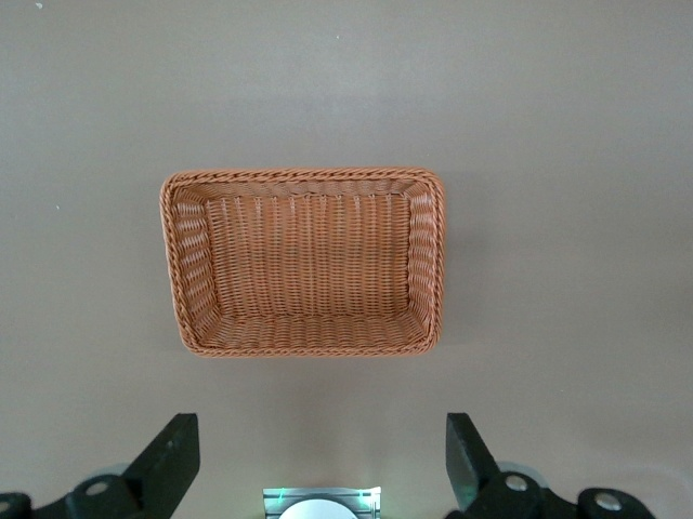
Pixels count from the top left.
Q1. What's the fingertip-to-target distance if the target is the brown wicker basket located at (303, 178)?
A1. 37.5 centimetres.

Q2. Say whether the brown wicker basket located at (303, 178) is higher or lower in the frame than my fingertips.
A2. Higher.

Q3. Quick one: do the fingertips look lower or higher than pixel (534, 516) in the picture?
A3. Higher.

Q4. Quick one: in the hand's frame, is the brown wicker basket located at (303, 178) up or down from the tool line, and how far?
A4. 13.4 centimetres up.

